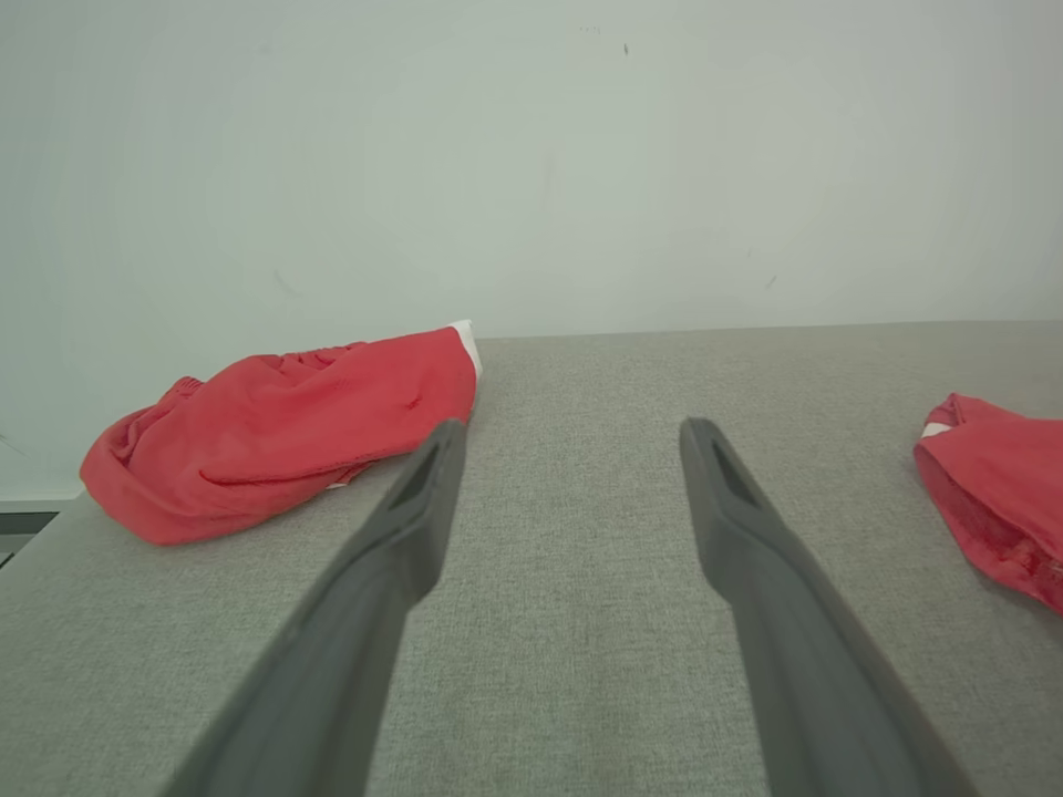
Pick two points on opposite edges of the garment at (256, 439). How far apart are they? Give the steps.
Real size ≈ 22.6 cm
Endpoints: (89, 492), (479, 369)
Size in the image = √((479 − 89)² + (492 − 369)²) = 409 px
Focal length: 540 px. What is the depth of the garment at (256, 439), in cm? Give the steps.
Distance = focal length × real size / size in the image = 540 × 22.6 / 409 = 29.8 cm
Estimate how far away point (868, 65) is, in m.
0.54
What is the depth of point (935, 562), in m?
0.24
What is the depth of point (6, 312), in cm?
63.0
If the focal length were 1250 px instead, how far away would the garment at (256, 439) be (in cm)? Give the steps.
Distance = focal length × real size / size in the image = 1250 × 22.6 / 409 = 69.1 cm
